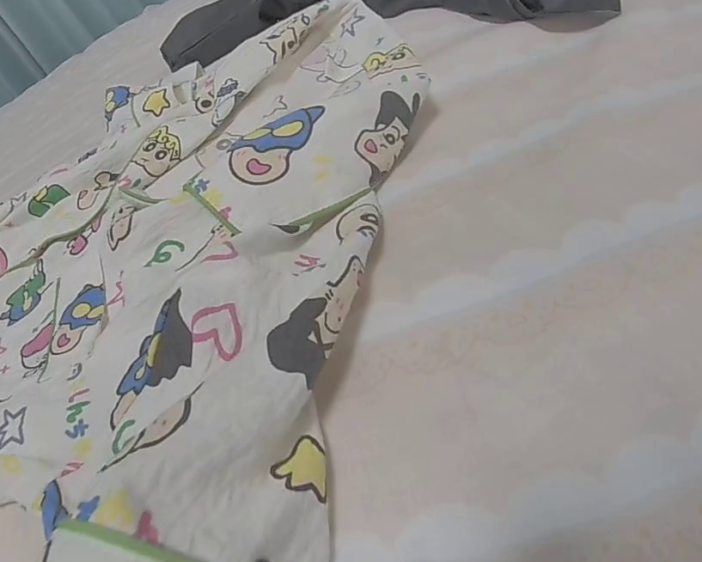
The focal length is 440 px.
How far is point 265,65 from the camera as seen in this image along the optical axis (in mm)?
312

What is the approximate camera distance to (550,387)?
13.4cm

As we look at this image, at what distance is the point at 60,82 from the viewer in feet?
2.741

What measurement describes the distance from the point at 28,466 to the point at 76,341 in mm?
68

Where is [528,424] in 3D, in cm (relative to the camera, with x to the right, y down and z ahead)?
(5.2, 3.8, 12.7)

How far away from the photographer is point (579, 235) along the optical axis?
17.1cm

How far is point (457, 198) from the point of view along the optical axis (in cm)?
19.8

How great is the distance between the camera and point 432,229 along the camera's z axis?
0.622 ft

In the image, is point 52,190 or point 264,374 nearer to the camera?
point 264,374

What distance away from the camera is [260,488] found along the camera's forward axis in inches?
4.20

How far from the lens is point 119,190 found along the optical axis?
0.284 metres

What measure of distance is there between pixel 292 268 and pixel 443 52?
0.216m

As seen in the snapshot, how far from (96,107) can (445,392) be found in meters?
0.595

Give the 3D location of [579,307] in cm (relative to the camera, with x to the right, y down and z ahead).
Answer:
(7.6, 0.6, 15.1)

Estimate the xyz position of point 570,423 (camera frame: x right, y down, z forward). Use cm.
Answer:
(6.4, 3.7, 12.5)

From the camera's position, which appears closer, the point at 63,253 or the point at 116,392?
the point at 116,392

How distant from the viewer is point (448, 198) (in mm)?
199

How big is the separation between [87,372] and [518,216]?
0.193m

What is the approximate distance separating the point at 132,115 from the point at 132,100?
1.6 cm

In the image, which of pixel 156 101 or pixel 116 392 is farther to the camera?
pixel 156 101

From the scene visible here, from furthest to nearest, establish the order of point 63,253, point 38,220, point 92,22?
point 92,22, point 38,220, point 63,253

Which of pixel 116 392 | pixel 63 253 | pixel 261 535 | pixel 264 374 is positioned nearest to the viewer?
pixel 261 535

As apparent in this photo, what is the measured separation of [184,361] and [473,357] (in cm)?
9.5
